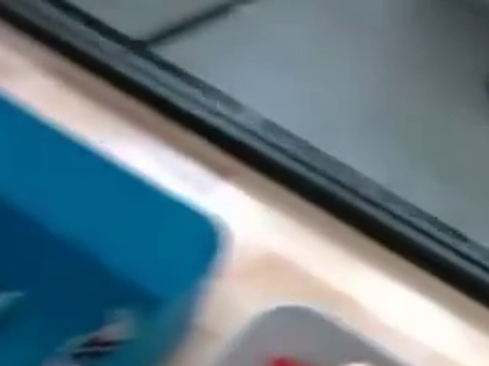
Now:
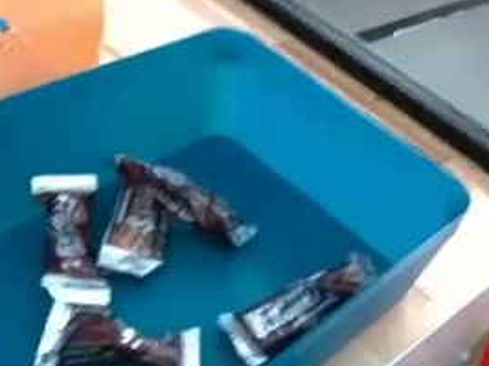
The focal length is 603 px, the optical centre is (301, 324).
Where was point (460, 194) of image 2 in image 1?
[209, 236]
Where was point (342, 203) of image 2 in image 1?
[111, 248]
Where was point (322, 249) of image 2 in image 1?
[92, 305]
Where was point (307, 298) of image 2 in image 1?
out of view
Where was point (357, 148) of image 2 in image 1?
[107, 191]
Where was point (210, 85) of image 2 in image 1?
out of view
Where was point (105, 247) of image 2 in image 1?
out of view
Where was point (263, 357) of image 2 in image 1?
out of view
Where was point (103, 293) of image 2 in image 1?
out of view
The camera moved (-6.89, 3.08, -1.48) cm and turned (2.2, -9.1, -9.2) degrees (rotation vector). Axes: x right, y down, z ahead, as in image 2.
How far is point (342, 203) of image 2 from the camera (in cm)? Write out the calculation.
Same point in image 1: (111, 248)
Lens distortion: small
Without the rotation = (111, 248) rotated by (-2.2, 9.1, 9.2) degrees = (224, 253)
Disparity in x = 224 − 342 = -118 px
Pixels from centre = 224 − 301 = -77 px
Depth = (focal length × move right − pixels from centre × move ahead) / disparity = (603 × (-6.89) − (-77) × (-1.48)) / (-118) = (-4154.67 − 113.96) / (-118) = -4268.63 / (-118) = 36.2 cm
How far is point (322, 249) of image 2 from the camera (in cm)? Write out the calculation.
Same point in image 1: (92, 305)
Lens distortion: small
Without the rotation = (92, 305) rotated by (-2.2, 9.1, 9.2) degrees = (198, 304)
Disparity in x = 198 − 322 = -124 px
Pixels from centre = 198 − 301 = -103 px
Depth = (focal length × move right − pixels from centre × move ahead) / disparity = (603 × (-6.89) − (-103) × (-1.48)) / (-124) = (-4154.67 − 152.44) / (-124) = -4307.11 / (-124) = 34.7 cm
